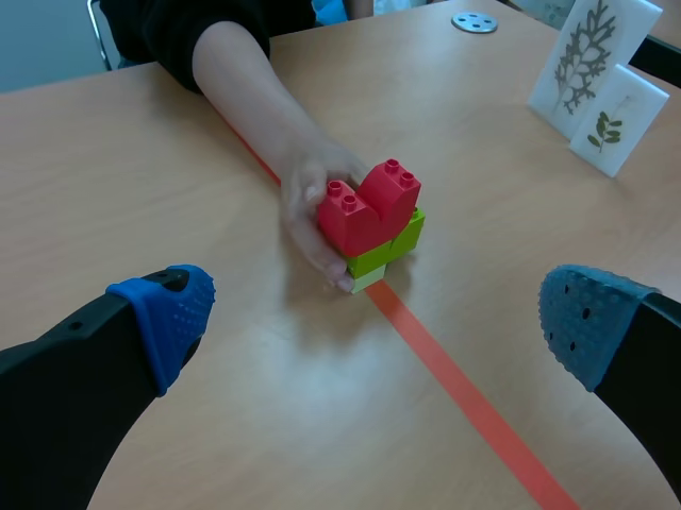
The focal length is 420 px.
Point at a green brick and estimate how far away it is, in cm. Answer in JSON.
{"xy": [405, 241], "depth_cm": 33.1}
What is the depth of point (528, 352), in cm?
31.5
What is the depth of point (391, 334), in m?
0.318
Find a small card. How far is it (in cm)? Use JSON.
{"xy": [628, 105], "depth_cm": 41.0}
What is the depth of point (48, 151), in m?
0.421
